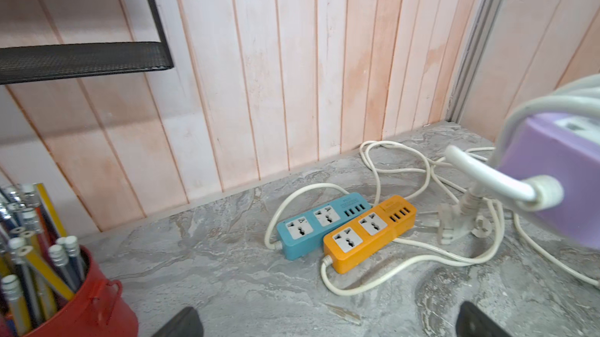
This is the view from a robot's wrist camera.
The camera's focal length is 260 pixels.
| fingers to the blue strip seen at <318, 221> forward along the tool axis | 26.6 cm |
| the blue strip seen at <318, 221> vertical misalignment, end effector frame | down by 16.2 cm |
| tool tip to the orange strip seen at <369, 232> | 29.7 cm |
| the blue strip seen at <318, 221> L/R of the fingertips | left |
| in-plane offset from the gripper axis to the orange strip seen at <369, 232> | right by 6.0 cm, down by 16.3 cm |
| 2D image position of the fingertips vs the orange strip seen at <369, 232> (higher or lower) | lower |
